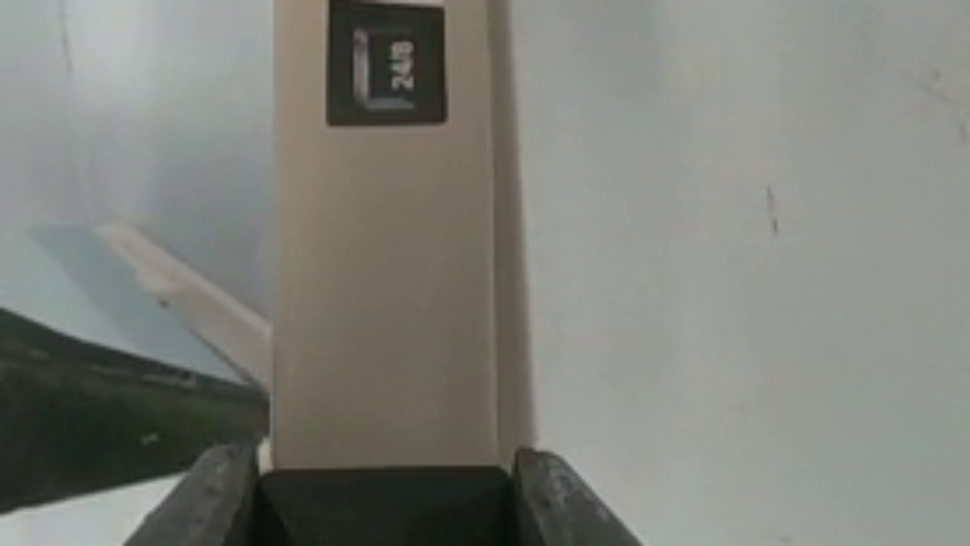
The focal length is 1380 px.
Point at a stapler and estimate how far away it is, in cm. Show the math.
Location: (386, 187)
Edge pixels: (274, 147), (498, 137)
Apparent size = sqrt((498 - 274)**2 + (147 - 137)**2) = 224 px
Actual size ~ 2.2 cm
Depth = focal length * actual size / apparent size = 1380 * 2.2 / 224 = 13.6 cm
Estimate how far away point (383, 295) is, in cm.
13.0
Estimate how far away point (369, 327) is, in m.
0.130
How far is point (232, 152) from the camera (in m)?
0.373
